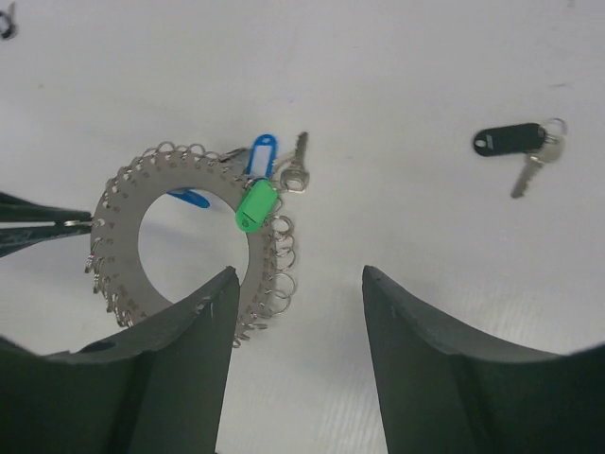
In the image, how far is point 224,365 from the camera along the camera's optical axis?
120 millimetres

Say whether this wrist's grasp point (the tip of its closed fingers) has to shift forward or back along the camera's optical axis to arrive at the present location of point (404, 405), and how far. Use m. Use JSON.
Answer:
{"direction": "back", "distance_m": 0.058}

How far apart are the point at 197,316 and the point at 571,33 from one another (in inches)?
13.02

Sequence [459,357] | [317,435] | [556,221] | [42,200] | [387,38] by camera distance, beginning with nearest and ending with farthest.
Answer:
[459,357] < [556,221] < [317,435] < [387,38] < [42,200]

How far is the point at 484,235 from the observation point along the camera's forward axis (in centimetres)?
26.3

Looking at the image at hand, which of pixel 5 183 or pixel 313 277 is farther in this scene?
pixel 5 183

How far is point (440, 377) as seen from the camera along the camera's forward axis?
0.067 meters

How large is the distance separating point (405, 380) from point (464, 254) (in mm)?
198

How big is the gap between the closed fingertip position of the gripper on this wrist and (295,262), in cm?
15.2

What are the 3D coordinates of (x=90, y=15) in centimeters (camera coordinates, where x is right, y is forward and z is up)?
(-24.8, 42.5, 25.2)

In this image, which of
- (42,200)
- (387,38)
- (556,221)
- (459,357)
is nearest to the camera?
(459,357)

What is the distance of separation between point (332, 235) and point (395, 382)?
200 millimetres

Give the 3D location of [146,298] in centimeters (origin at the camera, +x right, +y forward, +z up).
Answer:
(-9.5, 22.1, -4.0)

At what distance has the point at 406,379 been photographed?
89 millimetres

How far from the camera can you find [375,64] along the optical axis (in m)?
0.310

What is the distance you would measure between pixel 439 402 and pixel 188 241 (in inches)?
11.68

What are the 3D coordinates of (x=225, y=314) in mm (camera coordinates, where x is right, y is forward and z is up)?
(-26, 122, -27)

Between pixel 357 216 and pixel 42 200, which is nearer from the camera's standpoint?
pixel 357 216

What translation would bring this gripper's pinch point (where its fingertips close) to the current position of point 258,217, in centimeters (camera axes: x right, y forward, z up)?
(-3.2, 12.7, 2.9)

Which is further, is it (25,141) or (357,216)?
(25,141)

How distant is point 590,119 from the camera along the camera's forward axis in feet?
0.839

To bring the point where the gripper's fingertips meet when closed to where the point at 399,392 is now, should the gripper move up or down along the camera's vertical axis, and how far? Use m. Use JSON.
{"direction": "down", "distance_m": 0.024}

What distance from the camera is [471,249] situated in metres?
0.264

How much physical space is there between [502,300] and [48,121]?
1.601 feet

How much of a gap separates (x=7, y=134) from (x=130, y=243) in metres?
0.346

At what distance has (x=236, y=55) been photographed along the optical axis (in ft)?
1.162

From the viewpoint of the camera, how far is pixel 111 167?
1.233 feet
